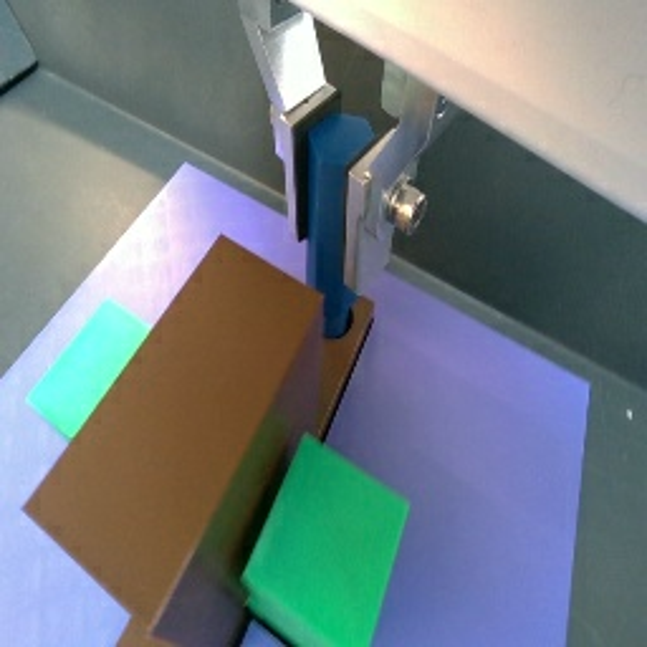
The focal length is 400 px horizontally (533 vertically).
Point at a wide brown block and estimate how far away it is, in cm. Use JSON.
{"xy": [165, 494], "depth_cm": 7.1}
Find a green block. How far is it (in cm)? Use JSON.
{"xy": [317, 572], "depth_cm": 9.0}
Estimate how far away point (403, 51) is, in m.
0.076
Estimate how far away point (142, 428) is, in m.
0.076
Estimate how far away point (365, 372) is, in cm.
17.5
